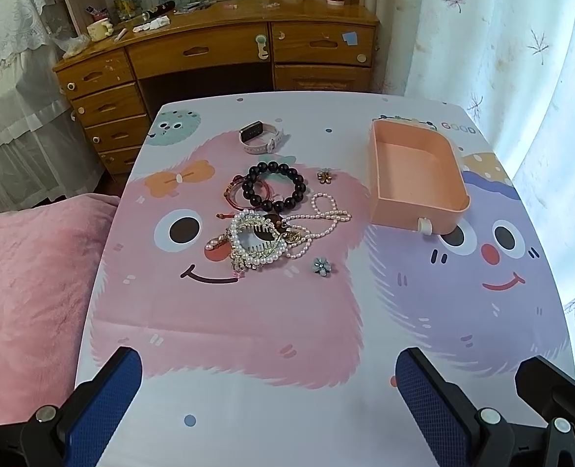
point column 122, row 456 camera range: 21.7 centimetres
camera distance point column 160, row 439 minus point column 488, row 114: -23.8 centimetres
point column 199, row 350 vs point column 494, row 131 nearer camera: point column 199, row 350
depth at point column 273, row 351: 29.0 centimetres
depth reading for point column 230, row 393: 26.5 centimetres
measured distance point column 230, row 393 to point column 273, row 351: 6.2 centimetres
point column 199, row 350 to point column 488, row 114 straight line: 64.4 centimetres
